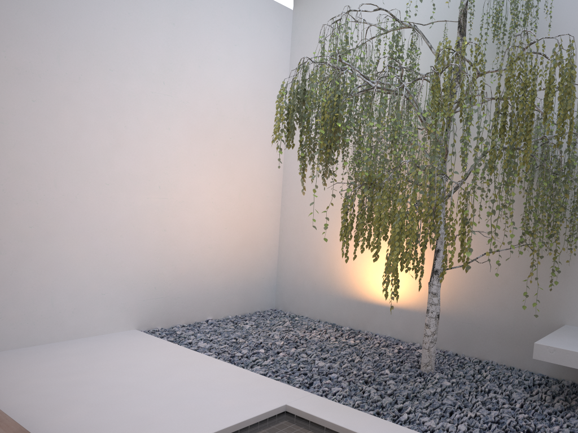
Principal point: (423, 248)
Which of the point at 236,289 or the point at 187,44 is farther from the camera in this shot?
the point at 236,289

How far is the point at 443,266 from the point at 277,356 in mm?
1865

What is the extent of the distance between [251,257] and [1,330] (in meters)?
2.06

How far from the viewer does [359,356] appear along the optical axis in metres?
3.83

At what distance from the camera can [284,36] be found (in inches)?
197

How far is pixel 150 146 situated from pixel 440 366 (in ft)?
9.98

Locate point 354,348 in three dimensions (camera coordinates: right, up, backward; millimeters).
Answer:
(-560, -847, -4030)

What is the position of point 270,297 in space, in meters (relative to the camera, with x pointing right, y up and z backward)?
(-1.67, -0.54, -5.22)

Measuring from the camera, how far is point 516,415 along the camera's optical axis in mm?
2883

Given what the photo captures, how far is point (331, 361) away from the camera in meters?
3.64

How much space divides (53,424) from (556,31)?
3.91 meters

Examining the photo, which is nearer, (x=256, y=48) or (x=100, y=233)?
(x=100, y=233)

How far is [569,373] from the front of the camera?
354 centimetres

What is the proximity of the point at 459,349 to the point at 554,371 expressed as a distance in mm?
823

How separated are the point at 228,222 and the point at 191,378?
2.03 meters

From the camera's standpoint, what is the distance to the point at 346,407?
9.01 ft

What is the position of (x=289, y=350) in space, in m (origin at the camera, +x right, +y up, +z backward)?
(-1.06, -0.82, -3.83)

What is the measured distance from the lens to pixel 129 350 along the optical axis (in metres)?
3.48

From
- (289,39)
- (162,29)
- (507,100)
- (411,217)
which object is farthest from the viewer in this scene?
(289,39)

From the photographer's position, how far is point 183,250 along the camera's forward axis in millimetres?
4323

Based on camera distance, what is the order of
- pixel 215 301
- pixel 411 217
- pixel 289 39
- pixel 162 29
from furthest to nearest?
pixel 289 39
pixel 215 301
pixel 162 29
pixel 411 217

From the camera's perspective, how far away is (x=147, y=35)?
12.7 feet

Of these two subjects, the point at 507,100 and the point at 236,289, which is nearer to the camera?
the point at 507,100
